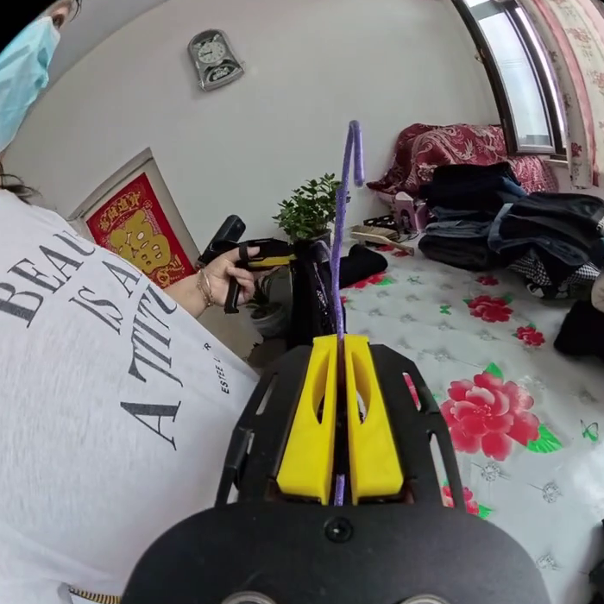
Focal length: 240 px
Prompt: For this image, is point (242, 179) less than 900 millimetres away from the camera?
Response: no

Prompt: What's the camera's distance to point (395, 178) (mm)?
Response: The distance between the lens and point (395, 178) is 1422 millimetres.

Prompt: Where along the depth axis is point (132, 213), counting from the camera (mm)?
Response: In camera coordinates, point (132, 213) has a depth of 1552 millimetres.

